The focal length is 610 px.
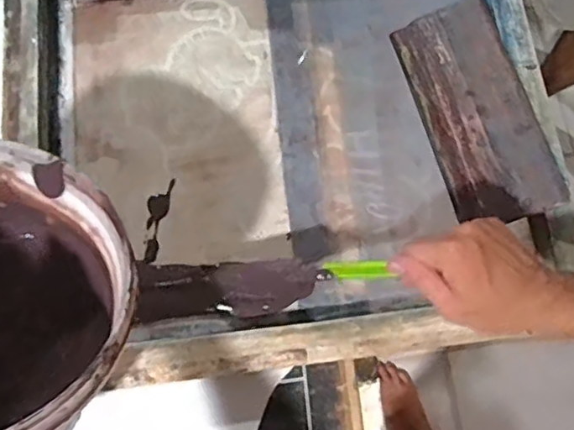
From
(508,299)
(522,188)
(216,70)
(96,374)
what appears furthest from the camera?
(216,70)

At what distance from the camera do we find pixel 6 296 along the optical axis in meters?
0.47

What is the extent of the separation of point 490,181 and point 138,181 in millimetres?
365

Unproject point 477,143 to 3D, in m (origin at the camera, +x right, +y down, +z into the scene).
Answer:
(0.202, -0.076, 0.628)

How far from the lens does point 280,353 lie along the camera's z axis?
1.905ft

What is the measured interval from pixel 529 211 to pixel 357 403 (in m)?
0.26

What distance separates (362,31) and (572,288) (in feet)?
1.23

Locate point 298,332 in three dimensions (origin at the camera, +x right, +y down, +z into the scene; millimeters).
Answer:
(11, 109, 582)

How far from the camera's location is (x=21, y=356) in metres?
0.47

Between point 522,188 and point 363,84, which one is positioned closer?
point 522,188

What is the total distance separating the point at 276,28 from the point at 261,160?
161 mm

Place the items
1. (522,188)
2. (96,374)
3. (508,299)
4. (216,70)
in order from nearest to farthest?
(96,374)
(508,299)
(522,188)
(216,70)

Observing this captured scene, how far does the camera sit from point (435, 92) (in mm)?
655

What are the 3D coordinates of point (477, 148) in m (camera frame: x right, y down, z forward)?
(0.201, -0.070, 0.628)

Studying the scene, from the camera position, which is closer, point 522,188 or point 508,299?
point 508,299

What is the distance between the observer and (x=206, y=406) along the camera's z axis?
1.946ft

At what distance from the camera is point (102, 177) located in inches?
25.18

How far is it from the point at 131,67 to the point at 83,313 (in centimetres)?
30.7

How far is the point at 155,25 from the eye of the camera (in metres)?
0.68

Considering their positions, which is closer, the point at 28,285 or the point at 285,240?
the point at 28,285

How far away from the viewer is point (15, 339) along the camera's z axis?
468 millimetres

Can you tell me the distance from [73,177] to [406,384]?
1048mm

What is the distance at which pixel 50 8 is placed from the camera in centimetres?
67.0
